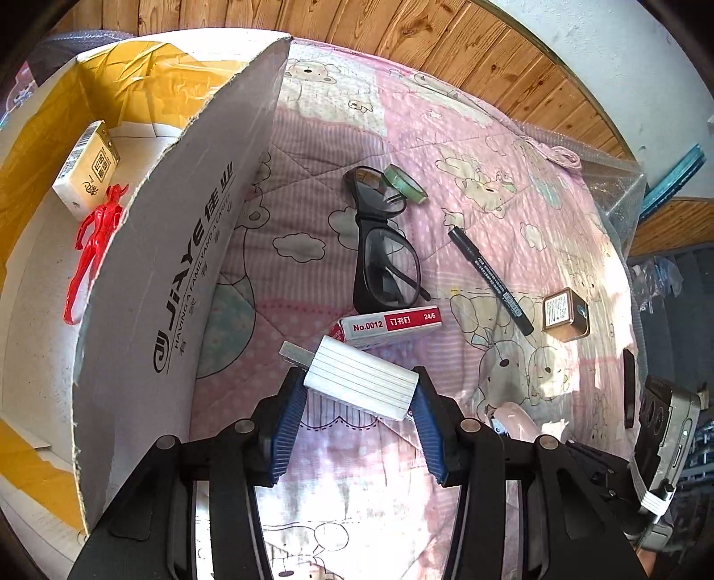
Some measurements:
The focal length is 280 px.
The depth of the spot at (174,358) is 10.4 centimeters.
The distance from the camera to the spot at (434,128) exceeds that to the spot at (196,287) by 20.4 centimeters.
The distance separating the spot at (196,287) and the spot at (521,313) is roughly 27.6 centimeters.
